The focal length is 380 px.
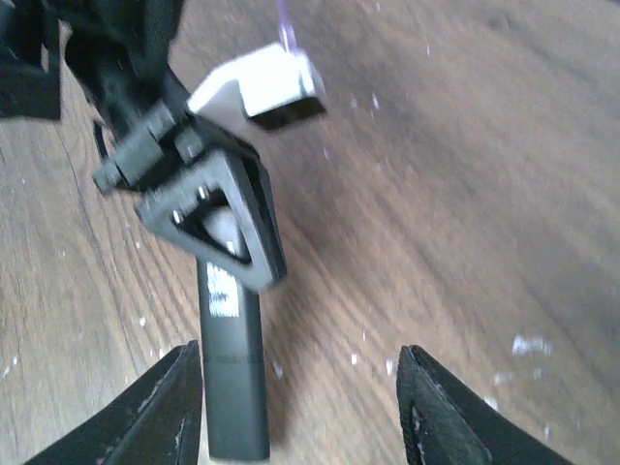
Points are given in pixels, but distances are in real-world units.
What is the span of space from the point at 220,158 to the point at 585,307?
0.809 ft

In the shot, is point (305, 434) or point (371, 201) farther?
point (371, 201)

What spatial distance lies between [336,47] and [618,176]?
0.894ft

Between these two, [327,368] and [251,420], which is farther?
[327,368]

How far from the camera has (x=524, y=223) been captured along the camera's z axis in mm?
273

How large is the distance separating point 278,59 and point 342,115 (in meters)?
0.156

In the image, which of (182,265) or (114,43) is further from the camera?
(182,265)

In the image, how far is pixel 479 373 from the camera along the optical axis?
0.237m

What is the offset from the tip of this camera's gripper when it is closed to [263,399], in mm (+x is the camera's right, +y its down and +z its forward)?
(-28, 64, 126)

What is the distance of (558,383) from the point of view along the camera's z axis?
0.227 m

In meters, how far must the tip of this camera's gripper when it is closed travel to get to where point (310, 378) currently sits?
0.171

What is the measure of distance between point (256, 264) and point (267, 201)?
4.5 cm

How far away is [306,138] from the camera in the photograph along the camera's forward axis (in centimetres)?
34.3

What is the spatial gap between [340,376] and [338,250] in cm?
9.1

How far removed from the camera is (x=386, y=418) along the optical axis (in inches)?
9.26

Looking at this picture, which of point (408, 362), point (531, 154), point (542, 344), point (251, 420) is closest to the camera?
point (408, 362)

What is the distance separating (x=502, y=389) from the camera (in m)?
0.231

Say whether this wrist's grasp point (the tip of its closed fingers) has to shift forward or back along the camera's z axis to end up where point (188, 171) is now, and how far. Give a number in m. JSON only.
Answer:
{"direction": "forward", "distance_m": 0.114}

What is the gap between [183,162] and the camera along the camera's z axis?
20.4 centimetres

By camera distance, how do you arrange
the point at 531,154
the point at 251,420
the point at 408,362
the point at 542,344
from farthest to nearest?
the point at 531,154, the point at 542,344, the point at 251,420, the point at 408,362

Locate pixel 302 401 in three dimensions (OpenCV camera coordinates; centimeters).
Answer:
(-0.4, 11.2, 24.8)

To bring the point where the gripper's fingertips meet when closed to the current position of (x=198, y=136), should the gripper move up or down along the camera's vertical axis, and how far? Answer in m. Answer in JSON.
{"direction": "up", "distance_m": 0.084}

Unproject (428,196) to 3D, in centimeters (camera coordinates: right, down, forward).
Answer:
(9.4, -2.8, 29.6)

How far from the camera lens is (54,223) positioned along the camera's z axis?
354mm

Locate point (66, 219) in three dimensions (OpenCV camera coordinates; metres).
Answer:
(-0.228, -0.012, 0.353)

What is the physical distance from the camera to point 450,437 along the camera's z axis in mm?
63

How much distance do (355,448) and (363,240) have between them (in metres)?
0.140
